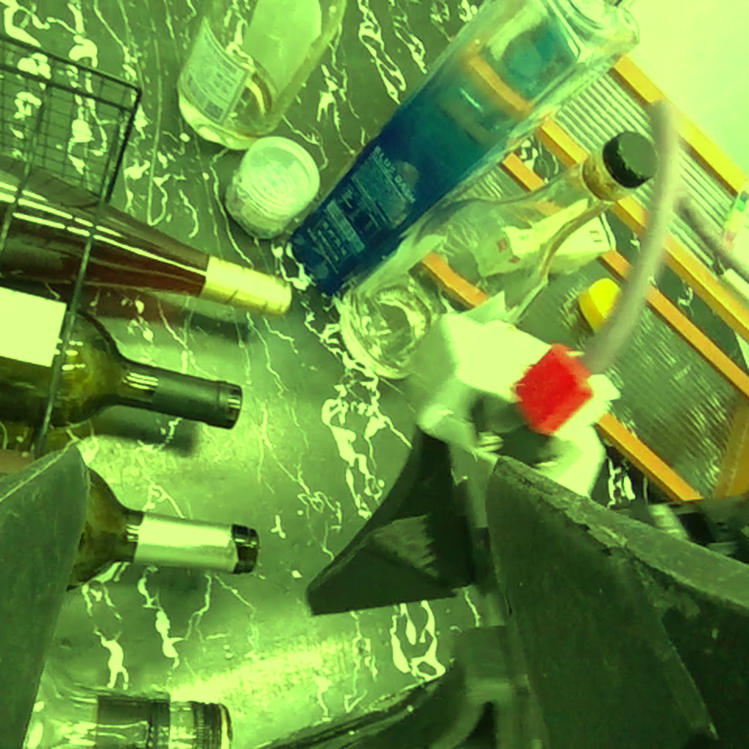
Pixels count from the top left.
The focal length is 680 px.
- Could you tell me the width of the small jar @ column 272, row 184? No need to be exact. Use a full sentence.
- The width of the small jar @ column 272, row 184 is 0.07 m.
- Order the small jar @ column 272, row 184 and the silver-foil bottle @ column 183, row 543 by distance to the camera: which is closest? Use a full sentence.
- Looking at the small jar @ column 272, row 184 and the silver-foil bottle @ column 183, row 543, the camera sits closer to the silver-foil bottle.
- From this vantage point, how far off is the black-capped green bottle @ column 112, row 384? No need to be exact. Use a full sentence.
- The black-capped green bottle @ column 112, row 384 appears at a camera distance of 0.39 m.
